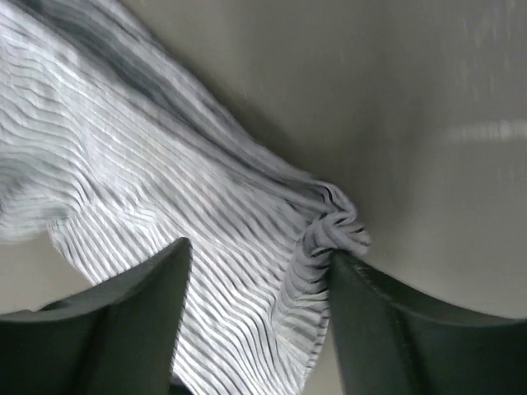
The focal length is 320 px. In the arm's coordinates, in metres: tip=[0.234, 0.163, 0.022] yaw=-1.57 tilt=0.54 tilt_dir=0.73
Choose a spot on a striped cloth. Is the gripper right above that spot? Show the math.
Striped cloth: pixel (125, 160)
Spot straight below the gripper: (256, 243)
Offset right in the picture ≈ -0.067 m
Offset up in the picture ≈ 0.031 m
Picture right, in the arm's axes = (cos(yaw), sin(yaw)) = (cos(-1.57), sin(-1.57)) = (0.001, -1.000)
Picture up, in the arm's axes = (-sin(yaw), cos(yaw)) = (1.000, 0.001)
Move = offset right × picture right + offset up × picture up = -0.067 × (0.001, -1.000) + 0.031 × (1.000, 0.001) = (0.031, 0.067) m
Goal = tip + move = (0.234, 0.163) + (0.031, 0.067) = (0.265, 0.230) m
Length of the move = √(0.031² + 0.067²) = 0.074 m
Lined up (within 0.02 m)? 0.074 ≥ 0.02, so no
